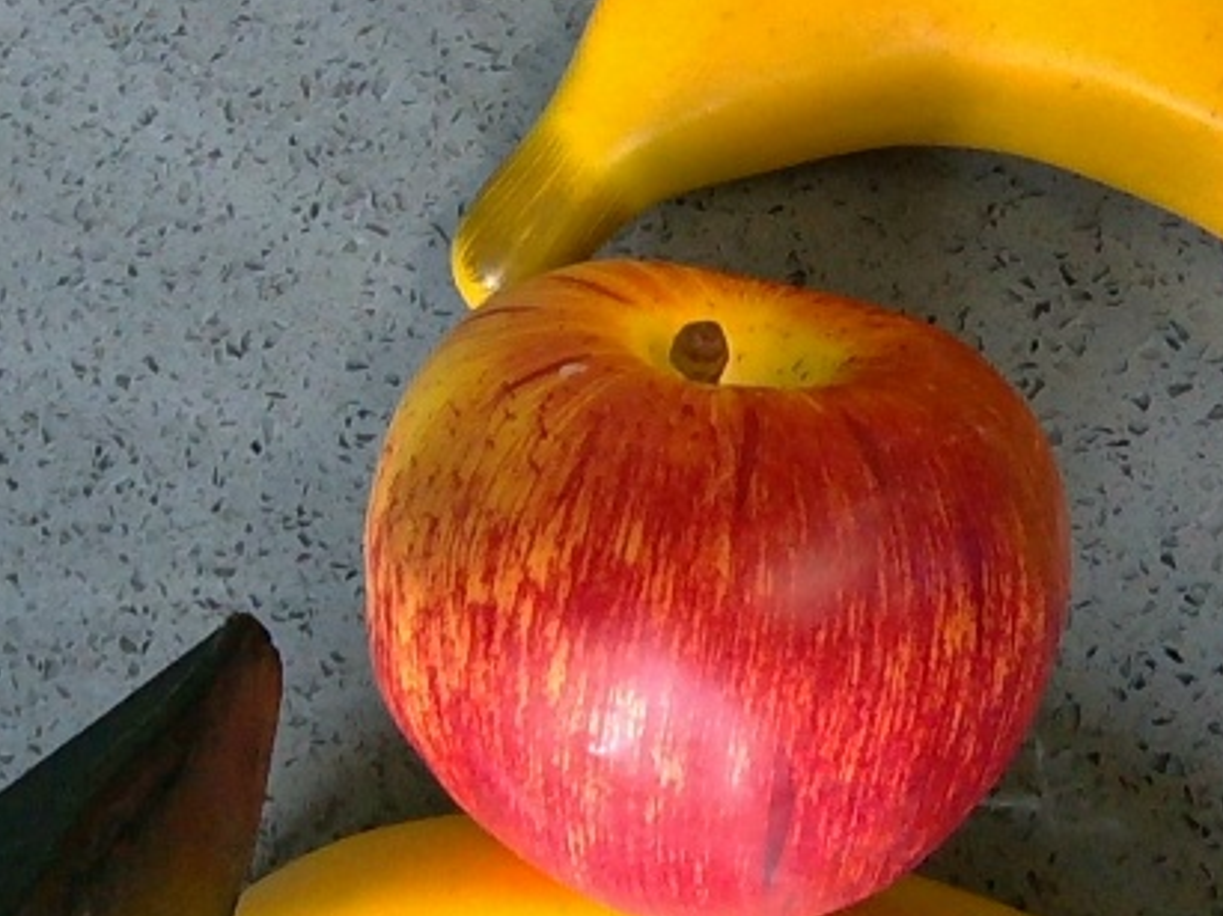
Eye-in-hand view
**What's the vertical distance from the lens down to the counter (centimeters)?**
~17.6 cm

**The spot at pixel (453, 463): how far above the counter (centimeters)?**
~7.1 cm

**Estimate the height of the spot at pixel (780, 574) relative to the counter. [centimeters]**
~7.5 cm

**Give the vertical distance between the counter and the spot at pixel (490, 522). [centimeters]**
~7.4 cm

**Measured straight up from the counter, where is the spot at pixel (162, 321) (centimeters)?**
~0.0 cm

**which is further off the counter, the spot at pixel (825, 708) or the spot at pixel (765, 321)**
the spot at pixel (825, 708)

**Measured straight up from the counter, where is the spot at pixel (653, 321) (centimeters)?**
~5.4 cm

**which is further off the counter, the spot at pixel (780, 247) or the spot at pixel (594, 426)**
the spot at pixel (594, 426)

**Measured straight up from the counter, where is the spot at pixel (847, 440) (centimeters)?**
~7.0 cm

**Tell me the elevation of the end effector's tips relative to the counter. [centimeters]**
~7.2 cm

